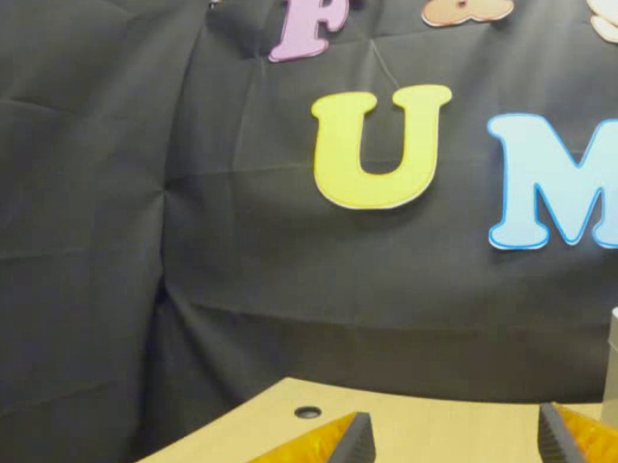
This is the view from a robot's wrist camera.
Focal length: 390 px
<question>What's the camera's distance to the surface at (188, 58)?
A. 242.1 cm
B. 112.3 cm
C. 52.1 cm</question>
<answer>B</answer>
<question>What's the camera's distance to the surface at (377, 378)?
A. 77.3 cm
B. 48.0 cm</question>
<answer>A</answer>
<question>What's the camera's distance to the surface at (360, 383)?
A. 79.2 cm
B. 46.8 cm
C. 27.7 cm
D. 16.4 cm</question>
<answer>A</answer>
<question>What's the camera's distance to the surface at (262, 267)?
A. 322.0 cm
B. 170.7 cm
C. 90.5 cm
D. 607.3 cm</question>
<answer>C</answer>
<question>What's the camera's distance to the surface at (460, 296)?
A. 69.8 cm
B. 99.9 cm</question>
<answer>A</answer>
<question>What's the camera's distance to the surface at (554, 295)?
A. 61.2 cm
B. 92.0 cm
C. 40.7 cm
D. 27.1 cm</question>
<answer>A</answer>
